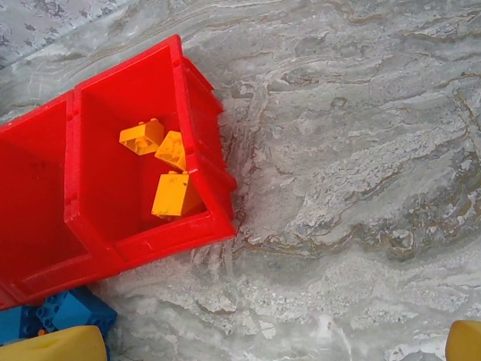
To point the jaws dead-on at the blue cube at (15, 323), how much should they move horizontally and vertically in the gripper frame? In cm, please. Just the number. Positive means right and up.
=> -25.2, -17.5
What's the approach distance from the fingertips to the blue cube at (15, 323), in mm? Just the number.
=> 190
